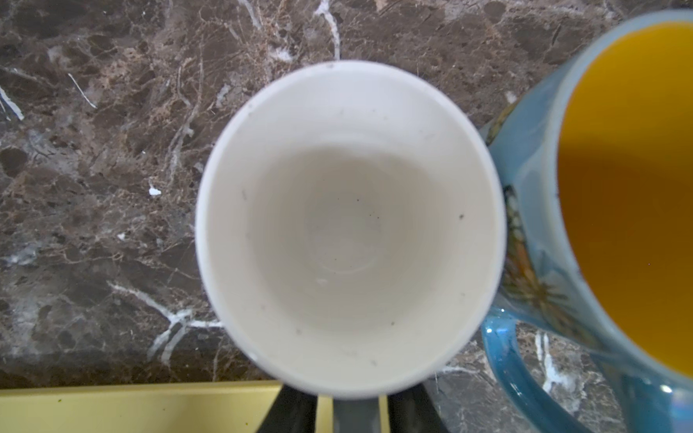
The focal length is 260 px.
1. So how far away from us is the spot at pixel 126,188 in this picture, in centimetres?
16.6
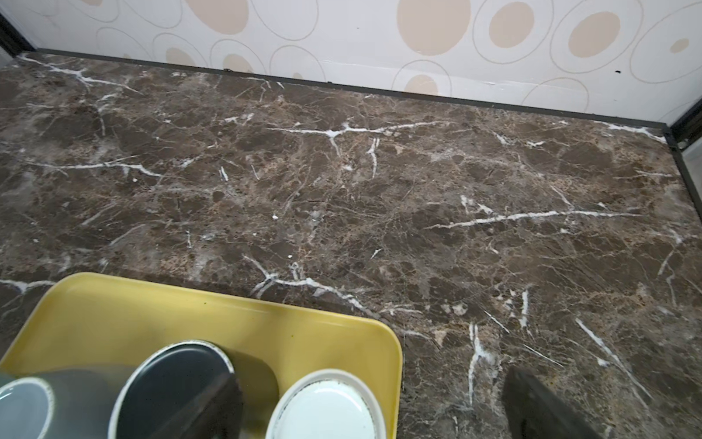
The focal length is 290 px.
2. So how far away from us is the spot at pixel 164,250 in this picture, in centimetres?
37.0
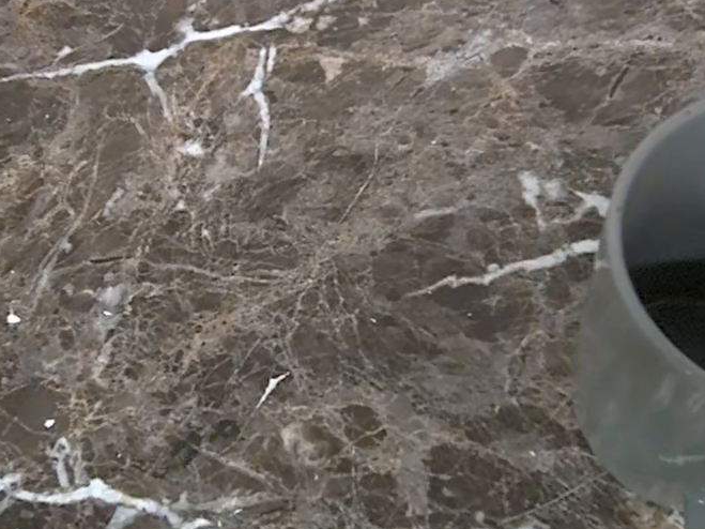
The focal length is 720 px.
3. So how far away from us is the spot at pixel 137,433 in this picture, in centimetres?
29.7
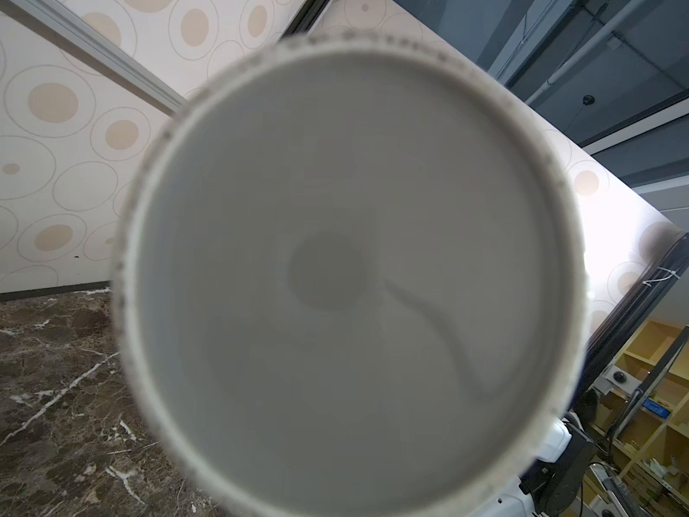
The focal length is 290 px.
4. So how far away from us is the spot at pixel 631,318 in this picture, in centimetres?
64.9
